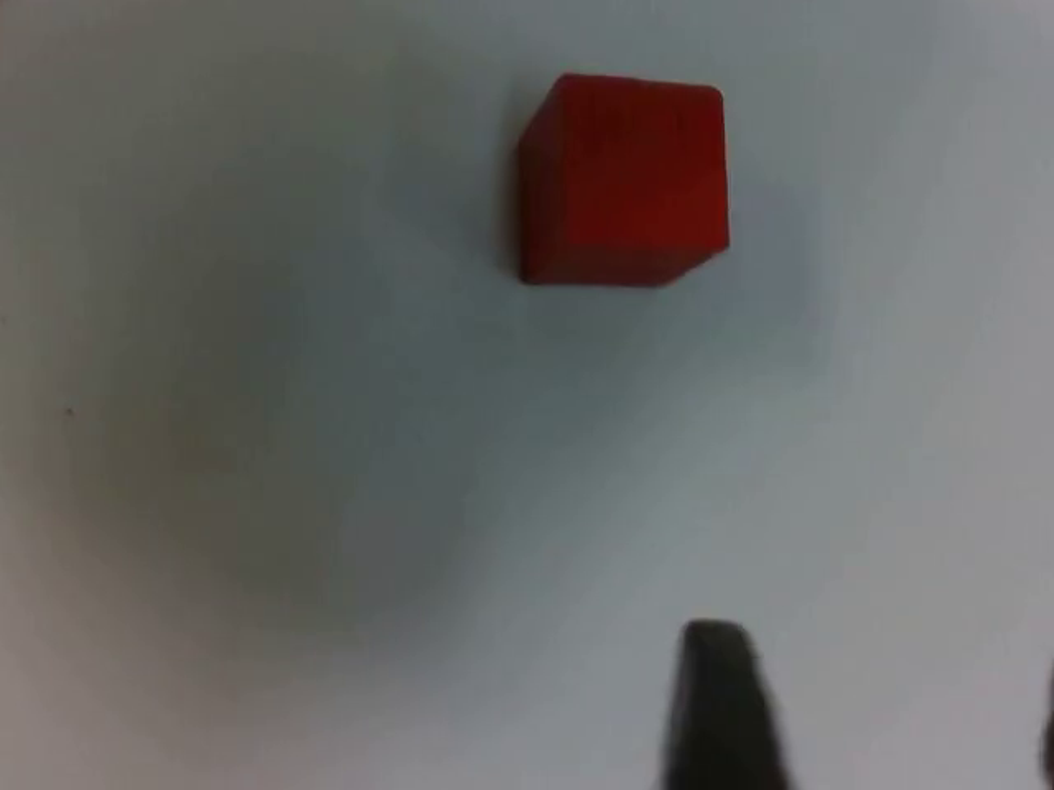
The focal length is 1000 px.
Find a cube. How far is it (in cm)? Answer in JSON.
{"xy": [626, 176], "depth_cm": 28.5}
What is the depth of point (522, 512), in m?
0.319
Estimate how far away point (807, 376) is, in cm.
35.2
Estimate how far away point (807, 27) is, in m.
0.367
